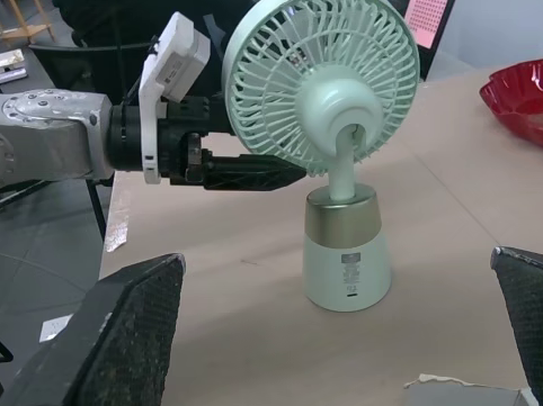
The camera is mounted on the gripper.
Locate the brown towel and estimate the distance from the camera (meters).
No brown towel in this image
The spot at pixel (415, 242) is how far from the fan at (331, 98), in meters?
0.204m
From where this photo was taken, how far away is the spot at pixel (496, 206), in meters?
0.445m
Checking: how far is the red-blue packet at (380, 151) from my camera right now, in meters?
Red-blue packet not found
